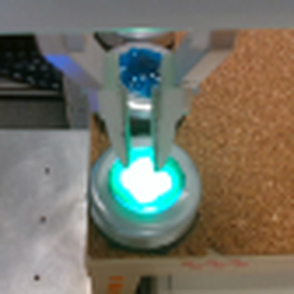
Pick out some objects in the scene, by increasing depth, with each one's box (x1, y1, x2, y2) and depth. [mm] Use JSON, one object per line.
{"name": "round glowing lamp", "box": [88, 136, 200, 248], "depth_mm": 205}
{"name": "perforated metal plate", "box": [0, 130, 91, 294], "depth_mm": 736}
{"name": "black keyboard", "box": [0, 35, 63, 91], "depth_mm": 1874}

